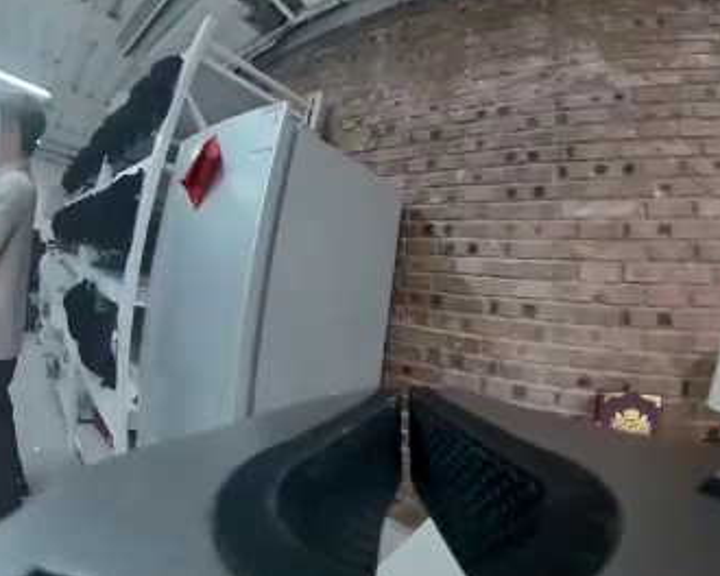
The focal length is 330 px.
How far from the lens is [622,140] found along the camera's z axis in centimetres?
69.8

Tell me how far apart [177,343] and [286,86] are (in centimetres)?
156.1

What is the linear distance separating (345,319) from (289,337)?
195 millimetres

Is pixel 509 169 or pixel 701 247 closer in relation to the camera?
pixel 701 247

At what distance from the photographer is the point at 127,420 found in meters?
0.927

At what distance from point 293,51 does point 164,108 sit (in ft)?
3.746

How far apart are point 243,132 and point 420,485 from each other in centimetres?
77.5

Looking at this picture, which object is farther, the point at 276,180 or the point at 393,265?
the point at 393,265

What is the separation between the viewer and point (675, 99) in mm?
588

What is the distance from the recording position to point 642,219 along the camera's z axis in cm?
67.8

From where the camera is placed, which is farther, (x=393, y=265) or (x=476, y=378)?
(x=393, y=265)

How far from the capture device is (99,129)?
1.346 m

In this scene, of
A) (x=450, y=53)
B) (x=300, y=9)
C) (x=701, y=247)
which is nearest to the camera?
(x=701, y=247)

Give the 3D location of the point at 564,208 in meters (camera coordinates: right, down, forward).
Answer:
(0.581, -0.211, 0.810)

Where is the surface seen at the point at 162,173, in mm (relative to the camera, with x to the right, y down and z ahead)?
(-658, -349, 966)

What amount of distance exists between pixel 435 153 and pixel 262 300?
30.88 inches

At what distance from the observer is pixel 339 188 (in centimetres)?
80.5

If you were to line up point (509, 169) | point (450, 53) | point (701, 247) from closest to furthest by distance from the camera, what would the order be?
1. point (701, 247)
2. point (509, 169)
3. point (450, 53)

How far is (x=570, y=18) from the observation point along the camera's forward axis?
756mm

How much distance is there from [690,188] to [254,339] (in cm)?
113.3

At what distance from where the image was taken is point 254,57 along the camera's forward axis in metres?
1.852

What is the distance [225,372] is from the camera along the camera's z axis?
648 mm

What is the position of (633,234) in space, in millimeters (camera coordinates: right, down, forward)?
(724, -113, 694)
